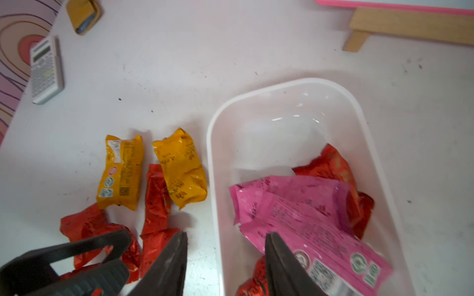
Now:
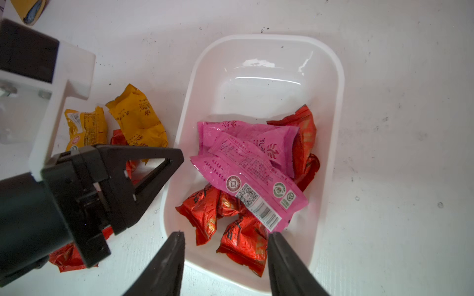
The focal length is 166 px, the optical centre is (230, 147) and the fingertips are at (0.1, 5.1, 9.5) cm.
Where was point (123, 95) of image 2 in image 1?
[171, 138]
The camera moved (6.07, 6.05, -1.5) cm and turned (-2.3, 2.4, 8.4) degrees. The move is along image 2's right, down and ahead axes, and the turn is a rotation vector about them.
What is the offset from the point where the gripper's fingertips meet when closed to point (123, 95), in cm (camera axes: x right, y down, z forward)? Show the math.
In image 1: (171, 138)
Lens distortion: small, but non-square pixels can throw off triangulation
Depth by eye ~ 23.5 cm
Right of the camera ~ -15.1 cm
Down from the camera ~ -6.9 cm
From the fingertips = (right, down, depth) - fingertips = (-15.1, -6.9, 23.5) - (0.1, 5.1, 9.5) = (-15.2, -12.0, 14.0) cm
Would the fingertips close on that exact spot? no
